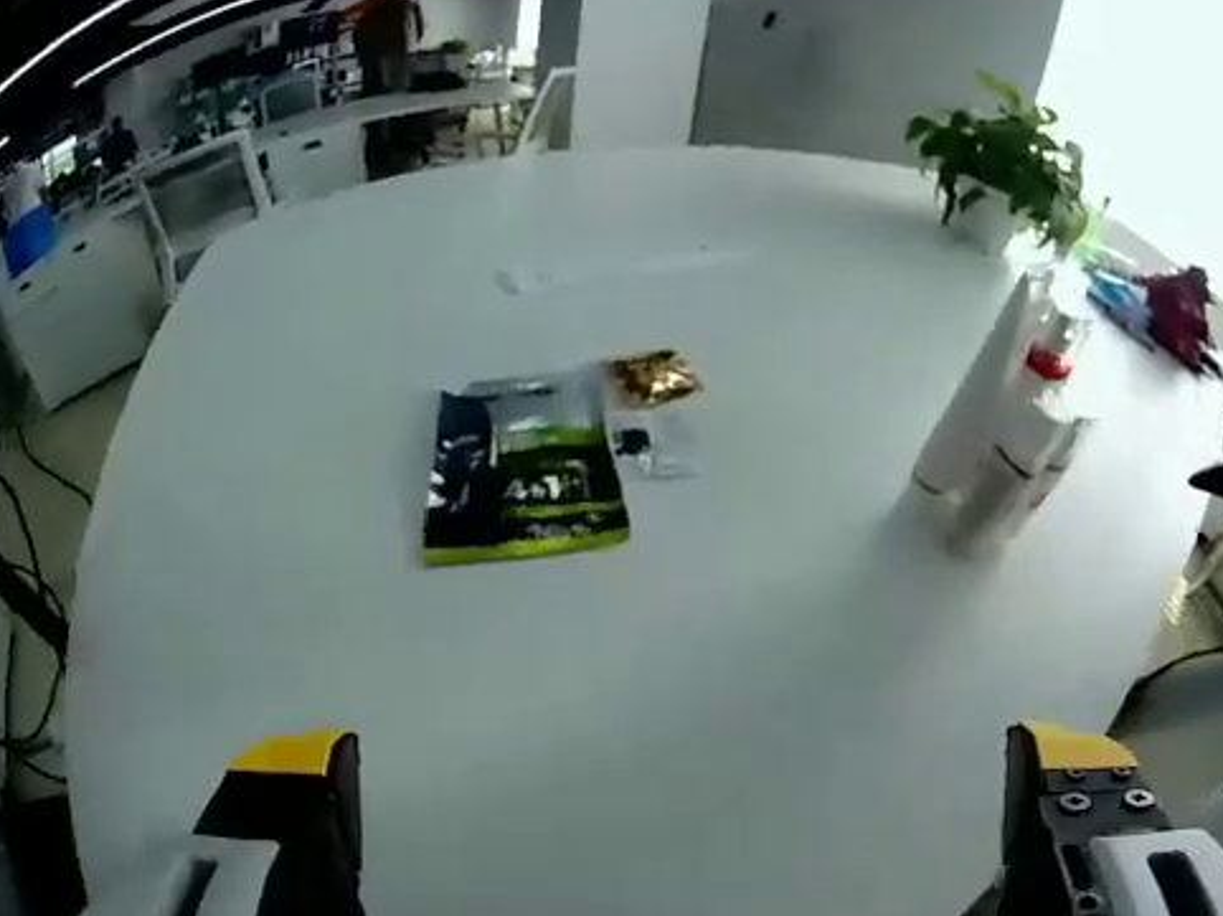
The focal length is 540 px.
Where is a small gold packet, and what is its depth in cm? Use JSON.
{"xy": [650, 379], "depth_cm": 39.6}
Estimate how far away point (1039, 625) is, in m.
0.285
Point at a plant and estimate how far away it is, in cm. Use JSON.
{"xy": [1011, 150], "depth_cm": 66.3}
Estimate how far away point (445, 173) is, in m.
0.768
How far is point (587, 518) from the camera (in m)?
0.300
